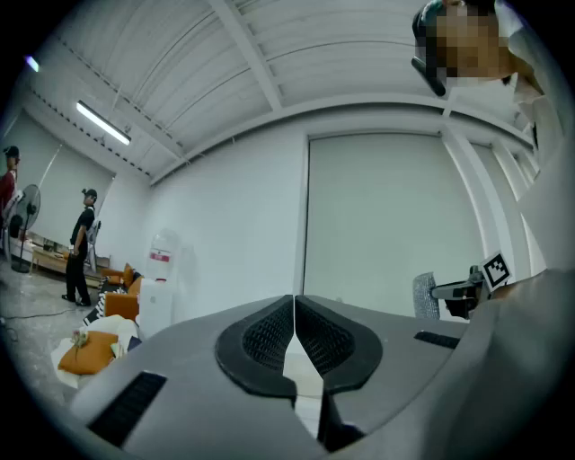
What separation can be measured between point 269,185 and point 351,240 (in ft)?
2.552

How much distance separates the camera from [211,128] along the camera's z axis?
152.0cm

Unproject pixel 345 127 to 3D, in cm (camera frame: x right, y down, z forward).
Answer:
(59.6, -110.2, 118.9)

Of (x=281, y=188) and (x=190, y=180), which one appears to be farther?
(x=190, y=180)

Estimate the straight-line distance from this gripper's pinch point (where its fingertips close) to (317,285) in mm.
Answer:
856

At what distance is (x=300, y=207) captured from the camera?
97.7 cm

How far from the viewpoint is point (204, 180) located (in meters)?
1.539

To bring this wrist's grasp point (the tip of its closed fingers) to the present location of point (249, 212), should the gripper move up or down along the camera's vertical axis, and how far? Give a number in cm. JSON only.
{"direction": "up", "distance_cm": 19.7}

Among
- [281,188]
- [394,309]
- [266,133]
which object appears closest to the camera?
[394,309]

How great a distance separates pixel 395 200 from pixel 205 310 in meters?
1.769

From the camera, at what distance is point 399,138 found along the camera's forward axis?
99.5 cm

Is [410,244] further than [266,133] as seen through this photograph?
No

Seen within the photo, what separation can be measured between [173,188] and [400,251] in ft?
10.204

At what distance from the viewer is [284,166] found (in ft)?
3.689

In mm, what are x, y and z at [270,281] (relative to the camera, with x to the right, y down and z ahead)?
(-123, 341, 852)

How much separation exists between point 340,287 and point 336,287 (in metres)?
0.030

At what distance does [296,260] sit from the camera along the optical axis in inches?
34.54

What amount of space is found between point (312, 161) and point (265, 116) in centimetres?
76.7

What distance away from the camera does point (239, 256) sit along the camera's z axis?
99.2 cm

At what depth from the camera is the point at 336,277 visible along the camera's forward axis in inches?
33.64

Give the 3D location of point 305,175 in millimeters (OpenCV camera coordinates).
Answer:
(133, -473, 1130)

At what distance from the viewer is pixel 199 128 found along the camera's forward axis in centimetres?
149.9

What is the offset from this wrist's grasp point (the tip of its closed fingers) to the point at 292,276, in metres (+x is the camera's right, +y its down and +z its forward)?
(0.009, 0.236, 0.708)

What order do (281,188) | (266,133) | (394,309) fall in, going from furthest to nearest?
(266,133) → (281,188) → (394,309)

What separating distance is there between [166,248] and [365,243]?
170.4cm

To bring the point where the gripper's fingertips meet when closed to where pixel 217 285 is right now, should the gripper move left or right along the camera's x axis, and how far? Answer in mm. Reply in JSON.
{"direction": "left", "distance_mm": 588}
